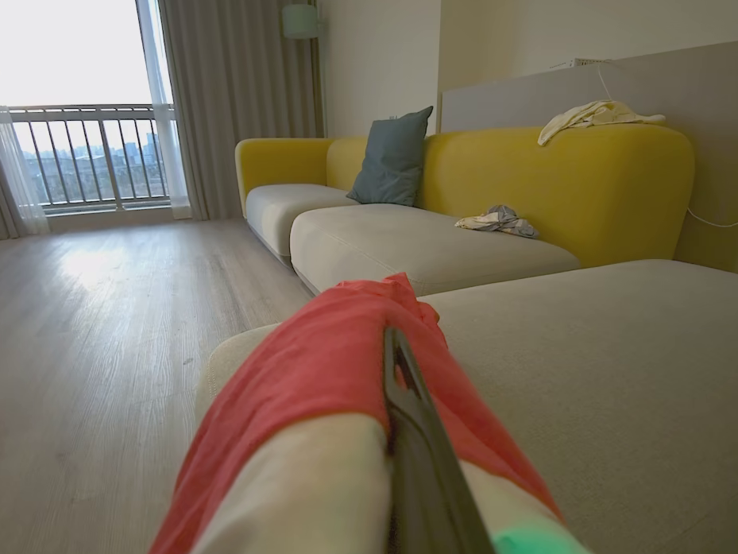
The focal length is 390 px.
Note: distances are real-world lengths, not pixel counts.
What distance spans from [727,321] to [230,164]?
350.2 centimetres

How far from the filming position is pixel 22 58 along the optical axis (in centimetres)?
275.1

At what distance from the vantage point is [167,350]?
1.278 metres

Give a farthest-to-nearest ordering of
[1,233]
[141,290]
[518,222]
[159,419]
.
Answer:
[1,233]
[141,290]
[518,222]
[159,419]

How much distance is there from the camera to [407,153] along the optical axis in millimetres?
1752

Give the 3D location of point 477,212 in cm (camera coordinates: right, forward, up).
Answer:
(40.2, 146.3, 23.8)

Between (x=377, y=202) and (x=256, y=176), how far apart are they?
1.323 meters

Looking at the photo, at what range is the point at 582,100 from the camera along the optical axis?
1.336 meters

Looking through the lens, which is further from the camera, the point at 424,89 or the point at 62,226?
the point at 62,226

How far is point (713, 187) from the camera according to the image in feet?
3.361

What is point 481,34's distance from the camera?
2.162 meters

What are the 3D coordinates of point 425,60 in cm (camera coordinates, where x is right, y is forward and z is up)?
(31.9, 221.2, 122.2)

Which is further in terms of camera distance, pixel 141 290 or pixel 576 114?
pixel 141 290

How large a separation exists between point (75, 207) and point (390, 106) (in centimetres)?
258.4

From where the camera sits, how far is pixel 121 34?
117.73 inches

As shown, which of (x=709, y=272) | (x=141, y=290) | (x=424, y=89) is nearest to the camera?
(x=709, y=272)

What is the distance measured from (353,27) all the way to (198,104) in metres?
1.382

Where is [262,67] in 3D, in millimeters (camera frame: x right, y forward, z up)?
(-903, 3349, 1782)

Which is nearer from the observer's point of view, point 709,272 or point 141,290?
point 709,272

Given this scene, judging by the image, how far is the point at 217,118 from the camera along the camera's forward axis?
10.812 ft

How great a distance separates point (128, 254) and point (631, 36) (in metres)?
2.722

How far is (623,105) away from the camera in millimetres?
1167

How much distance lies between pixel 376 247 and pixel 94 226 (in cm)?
300.6
